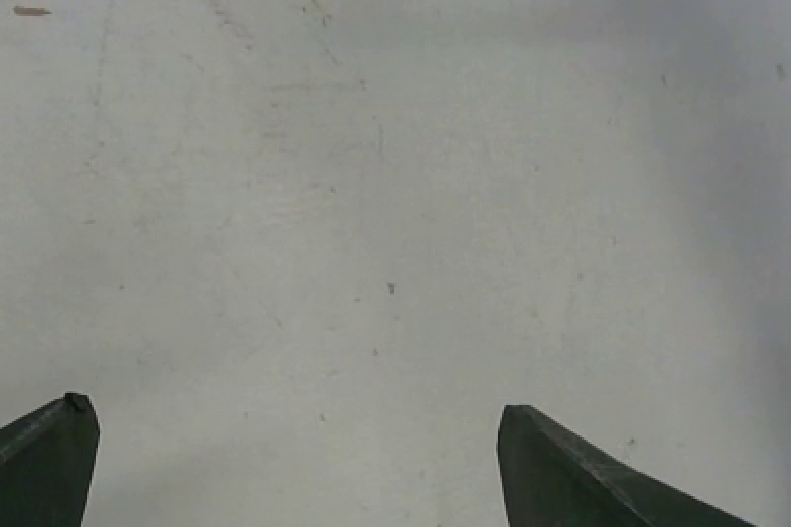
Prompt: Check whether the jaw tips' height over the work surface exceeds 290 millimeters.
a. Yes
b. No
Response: b

